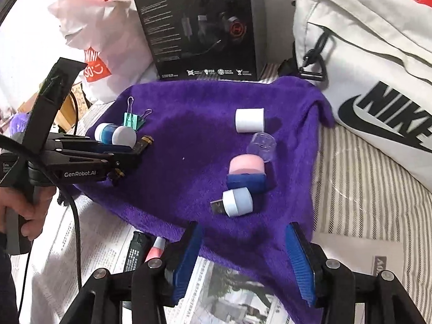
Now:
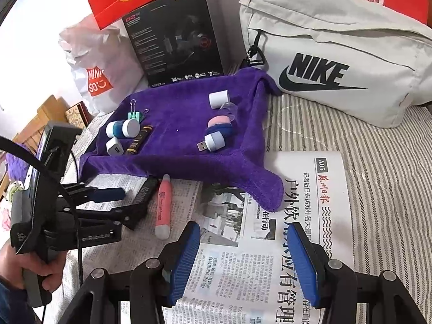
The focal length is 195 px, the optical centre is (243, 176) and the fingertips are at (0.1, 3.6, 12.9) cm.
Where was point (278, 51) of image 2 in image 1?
[350, 69]
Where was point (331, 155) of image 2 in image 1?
[393, 251]
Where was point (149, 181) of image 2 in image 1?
[137, 241]
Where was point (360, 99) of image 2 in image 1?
out of view
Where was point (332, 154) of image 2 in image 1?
[393, 249]
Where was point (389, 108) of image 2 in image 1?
out of view
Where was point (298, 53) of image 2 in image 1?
[381, 82]
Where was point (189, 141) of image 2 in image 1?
[198, 185]
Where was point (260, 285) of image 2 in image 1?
out of view
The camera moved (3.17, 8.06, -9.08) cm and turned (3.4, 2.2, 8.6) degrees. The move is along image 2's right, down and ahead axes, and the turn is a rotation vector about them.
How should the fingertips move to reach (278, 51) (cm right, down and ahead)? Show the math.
Same point in image 1: (350, 69)
Lens distortion: too large to triangulate
Depth ≈ 25.5 cm
Right of the camera ≈ 5.5 cm
Down from the camera ≈ -19.4 cm
Offset = (right, down, depth) - fingertips = (5.5, -19.4, 25.5) - (0.1, 3.6, 12.9) = (5.4, -23.0, 12.6) cm
If I closed now, would that point be between the fingertips? no
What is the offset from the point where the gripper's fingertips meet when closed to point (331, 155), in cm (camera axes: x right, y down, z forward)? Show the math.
Same point in image 1: (393, 251)
Lens distortion: too large to triangulate
Depth ≈ 21.9 cm
Right of the camera ≈ 10.7 cm
Down from the camera ≈ -2.5 cm
Offset = (right, down, depth) - fingertips = (10.7, -2.5, 21.9) - (0.1, 3.6, 12.9) = (10.6, -6.1, 9.0) cm
If I closed now, would that point be between the fingertips? no
